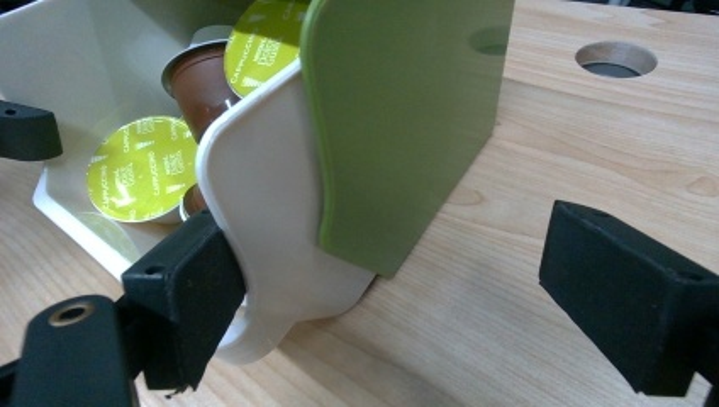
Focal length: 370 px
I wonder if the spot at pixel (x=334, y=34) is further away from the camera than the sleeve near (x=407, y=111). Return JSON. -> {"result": false}
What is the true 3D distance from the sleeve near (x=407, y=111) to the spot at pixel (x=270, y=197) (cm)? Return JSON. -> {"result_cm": 6}
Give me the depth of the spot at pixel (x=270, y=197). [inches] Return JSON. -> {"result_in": 3}
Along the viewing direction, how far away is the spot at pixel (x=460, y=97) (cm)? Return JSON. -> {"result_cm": 16}
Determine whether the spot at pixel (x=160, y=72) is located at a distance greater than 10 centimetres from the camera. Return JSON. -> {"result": true}
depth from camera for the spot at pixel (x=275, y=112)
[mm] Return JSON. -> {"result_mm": 70}
